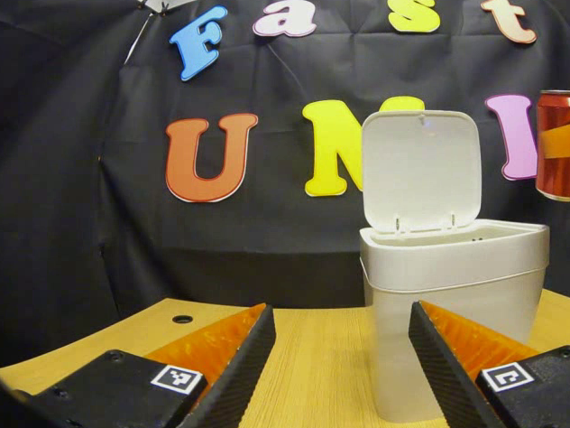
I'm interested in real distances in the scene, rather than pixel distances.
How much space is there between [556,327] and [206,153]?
3.196 feet

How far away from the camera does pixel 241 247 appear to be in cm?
76.1

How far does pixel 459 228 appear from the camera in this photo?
0.36 metres

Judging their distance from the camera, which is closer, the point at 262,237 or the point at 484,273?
the point at 484,273

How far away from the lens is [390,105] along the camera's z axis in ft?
2.28

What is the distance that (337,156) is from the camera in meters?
0.73

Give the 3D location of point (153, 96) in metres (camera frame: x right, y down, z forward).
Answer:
(-0.444, -0.404, 0.790)

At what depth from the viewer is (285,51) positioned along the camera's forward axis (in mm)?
757

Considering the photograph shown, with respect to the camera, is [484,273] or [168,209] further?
[168,209]

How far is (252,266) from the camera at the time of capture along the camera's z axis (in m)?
0.76

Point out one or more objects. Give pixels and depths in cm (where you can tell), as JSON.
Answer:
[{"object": "desk", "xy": [323, 398], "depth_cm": 33.8}, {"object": "bin", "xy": [455, 307]}, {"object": "can", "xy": [565, 176]}]

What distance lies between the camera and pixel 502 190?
0.63 meters

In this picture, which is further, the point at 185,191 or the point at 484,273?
the point at 185,191

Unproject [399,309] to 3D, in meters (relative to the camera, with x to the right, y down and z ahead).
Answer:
(0.092, 0.094, 0.217)

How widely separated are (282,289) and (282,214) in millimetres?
224

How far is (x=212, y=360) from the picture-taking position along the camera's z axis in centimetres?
9.9

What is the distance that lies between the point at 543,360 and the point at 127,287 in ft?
3.20

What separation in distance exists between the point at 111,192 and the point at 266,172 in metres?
0.50
